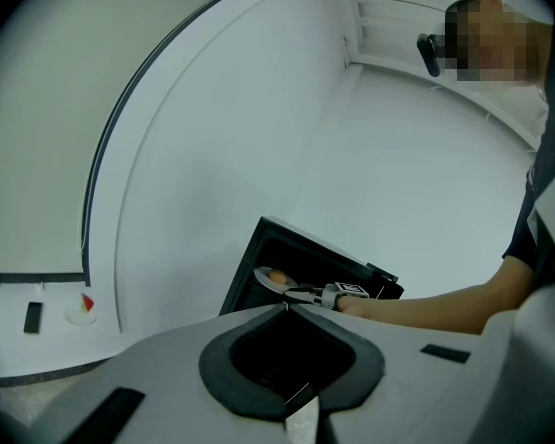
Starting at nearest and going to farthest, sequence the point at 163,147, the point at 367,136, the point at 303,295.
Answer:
the point at 303,295 < the point at 163,147 < the point at 367,136

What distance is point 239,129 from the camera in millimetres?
610

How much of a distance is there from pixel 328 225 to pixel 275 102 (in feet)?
2.695

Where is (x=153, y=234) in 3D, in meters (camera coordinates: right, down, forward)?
(-0.468, 0.042, 0.484)

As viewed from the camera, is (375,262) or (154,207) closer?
(154,207)

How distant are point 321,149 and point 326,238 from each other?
0.683 metres

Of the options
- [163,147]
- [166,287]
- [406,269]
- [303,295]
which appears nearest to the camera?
[303,295]

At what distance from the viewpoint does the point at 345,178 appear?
99.9 cm

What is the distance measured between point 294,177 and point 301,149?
0.216 meters

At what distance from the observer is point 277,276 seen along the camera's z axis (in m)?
0.412

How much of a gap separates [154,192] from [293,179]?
2.841ft

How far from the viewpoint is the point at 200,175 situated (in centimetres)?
56.2

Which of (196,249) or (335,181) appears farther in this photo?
(335,181)

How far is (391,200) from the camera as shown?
2.834ft

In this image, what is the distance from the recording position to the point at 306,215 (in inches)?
42.60

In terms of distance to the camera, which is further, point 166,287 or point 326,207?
point 326,207

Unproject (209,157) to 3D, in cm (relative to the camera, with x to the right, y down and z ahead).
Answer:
(-27.3, -26.0, 56.0)

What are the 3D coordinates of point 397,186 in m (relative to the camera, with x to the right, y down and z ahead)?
(0.816, -0.254, 0.853)

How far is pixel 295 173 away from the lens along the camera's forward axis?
1086 millimetres

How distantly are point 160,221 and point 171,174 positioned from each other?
17.8 centimetres

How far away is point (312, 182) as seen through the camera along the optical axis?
3.569ft

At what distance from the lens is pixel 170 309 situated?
61.8 centimetres

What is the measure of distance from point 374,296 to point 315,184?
88.6 centimetres
